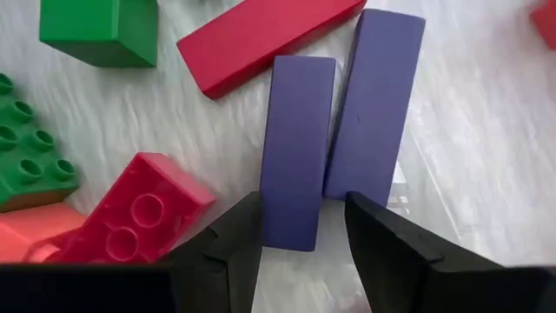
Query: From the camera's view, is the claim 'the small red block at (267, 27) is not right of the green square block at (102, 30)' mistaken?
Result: Yes
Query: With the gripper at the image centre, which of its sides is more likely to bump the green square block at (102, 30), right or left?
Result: Left
